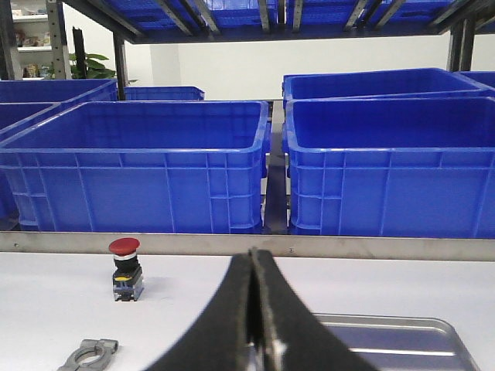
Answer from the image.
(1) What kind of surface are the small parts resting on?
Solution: They are resting on a plain white tabletop.
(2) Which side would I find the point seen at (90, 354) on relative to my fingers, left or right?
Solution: Left, I think.
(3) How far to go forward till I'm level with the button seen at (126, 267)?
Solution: 32.1 cm along the approach axis.
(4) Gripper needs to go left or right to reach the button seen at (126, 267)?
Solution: Left!
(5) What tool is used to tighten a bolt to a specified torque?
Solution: A torque wrench.
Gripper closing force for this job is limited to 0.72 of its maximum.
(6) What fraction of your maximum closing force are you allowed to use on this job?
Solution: The closing force is limited to 0.72 of the maximum.
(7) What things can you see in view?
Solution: I can see several blue bins, a black part with a red top, a small grey curved part, a shallow grey tray and dark gripper fingers.
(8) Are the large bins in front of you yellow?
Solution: No, they are blue.
